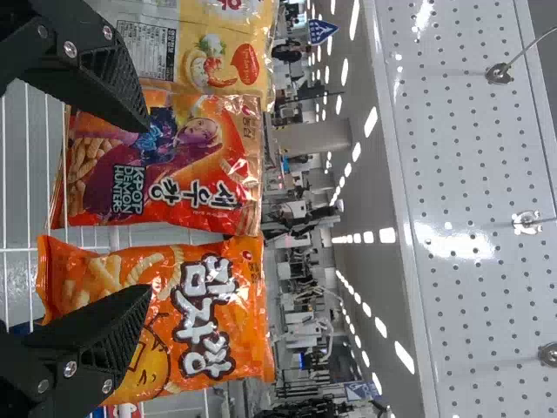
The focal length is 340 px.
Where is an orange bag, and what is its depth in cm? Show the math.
Pixel: (204, 335)
Opposite edges: (155, 246), (155, 396)
Span in the image = 396 - 246 = 150 px
Actual span: about 13.9 cm
Distance from the camera = focal length * actual span / span in the image = 340 * 13.9 / 150 = 31.5 cm
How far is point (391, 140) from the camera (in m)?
0.39
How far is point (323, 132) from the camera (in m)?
6.51
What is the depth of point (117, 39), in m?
0.13
